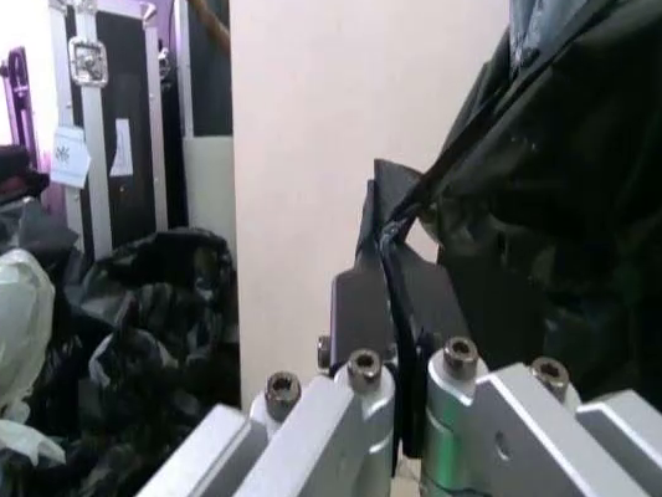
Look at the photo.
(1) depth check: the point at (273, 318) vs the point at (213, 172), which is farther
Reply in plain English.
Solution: Looks like the point at (213, 172).
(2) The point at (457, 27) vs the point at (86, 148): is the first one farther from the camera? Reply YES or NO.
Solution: NO
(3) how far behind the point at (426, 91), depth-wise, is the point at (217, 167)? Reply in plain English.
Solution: Close to 57cm.
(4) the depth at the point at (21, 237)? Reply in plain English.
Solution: Estimated at 80cm.
